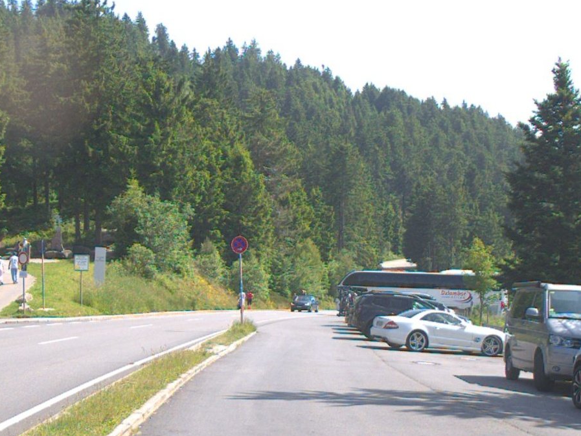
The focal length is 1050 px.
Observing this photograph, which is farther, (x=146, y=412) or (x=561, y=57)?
(x=561, y=57)

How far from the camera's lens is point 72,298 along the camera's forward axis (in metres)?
57.8

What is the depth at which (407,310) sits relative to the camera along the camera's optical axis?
3397 centimetres

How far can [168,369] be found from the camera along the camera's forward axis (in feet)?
54.3

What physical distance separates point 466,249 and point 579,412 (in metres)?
38.8

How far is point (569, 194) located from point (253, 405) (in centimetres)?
3439

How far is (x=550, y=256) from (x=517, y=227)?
76.7 inches

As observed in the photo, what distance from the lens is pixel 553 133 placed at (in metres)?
47.7

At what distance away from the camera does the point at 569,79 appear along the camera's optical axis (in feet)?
156

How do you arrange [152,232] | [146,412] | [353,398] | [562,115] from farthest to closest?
[152,232], [562,115], [353,398], [146,412]

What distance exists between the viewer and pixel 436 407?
46.7ft

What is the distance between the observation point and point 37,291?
57.4 m

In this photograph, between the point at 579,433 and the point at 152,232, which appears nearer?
the point at 579,433

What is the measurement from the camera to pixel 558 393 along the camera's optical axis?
1893 centimetres

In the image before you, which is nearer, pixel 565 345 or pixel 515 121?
pixel 565 345

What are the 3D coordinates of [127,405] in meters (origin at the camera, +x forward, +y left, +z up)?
(11.85, 1.88, -2.06)

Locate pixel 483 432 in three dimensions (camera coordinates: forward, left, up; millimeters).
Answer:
(11576, -2112, -2243)

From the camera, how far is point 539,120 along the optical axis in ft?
158

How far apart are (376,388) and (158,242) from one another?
205 feet

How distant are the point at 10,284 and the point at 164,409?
50.4 metres

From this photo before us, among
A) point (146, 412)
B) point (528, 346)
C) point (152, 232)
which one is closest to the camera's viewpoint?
point (146, 412)

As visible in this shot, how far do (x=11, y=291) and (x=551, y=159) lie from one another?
2975 centimetres

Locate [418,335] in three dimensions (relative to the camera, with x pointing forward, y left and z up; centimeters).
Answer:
(3271, -394, -349)
